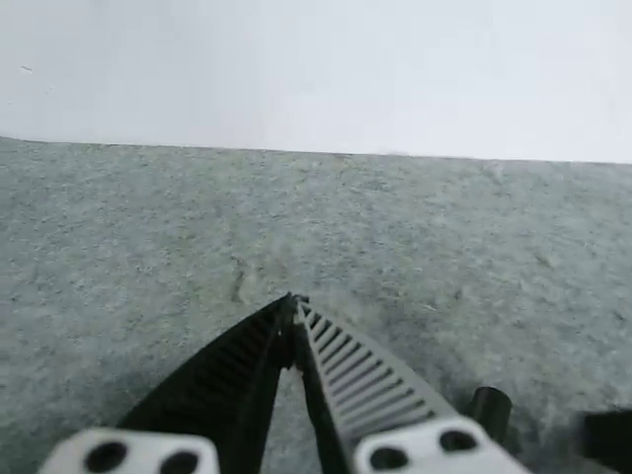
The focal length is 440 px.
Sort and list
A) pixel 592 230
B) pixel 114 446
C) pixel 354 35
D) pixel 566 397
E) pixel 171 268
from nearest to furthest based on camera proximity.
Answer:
pixel 114 446
pixel 566 397
pixel 171 268
pixel 592 230
pixel 354 35

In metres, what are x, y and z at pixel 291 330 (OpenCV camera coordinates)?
(-0.007, 0.025, 0.122)

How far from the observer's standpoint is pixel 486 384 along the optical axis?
236 millimetres

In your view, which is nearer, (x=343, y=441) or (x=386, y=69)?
(x=343, y=441)

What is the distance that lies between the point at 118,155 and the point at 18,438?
0.301 meters

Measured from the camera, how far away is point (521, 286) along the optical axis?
11.65 inches

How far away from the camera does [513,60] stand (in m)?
0.397

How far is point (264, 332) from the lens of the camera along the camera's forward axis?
115 mm

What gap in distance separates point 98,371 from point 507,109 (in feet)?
1.303

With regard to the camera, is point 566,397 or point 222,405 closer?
point 222,405

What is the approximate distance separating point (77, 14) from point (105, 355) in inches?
12.74

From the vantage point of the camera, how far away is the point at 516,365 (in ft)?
0.804

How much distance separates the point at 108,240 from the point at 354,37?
10.53 inches

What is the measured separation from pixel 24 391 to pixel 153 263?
0.110 m

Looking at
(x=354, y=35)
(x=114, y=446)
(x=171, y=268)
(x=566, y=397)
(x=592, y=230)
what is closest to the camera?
(x=114, y=446)

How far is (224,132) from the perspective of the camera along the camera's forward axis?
1.496 ft

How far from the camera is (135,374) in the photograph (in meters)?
0.239

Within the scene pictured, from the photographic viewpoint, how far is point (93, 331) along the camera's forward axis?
263 millimetres

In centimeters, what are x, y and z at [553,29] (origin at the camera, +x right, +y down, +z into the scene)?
(20.2, -17.8, 37.9)

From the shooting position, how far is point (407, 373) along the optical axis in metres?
0.095

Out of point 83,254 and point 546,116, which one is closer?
point 83,254

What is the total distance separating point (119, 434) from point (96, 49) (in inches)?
17.26

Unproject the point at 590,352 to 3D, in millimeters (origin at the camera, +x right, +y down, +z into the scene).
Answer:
(155, 65, 253)
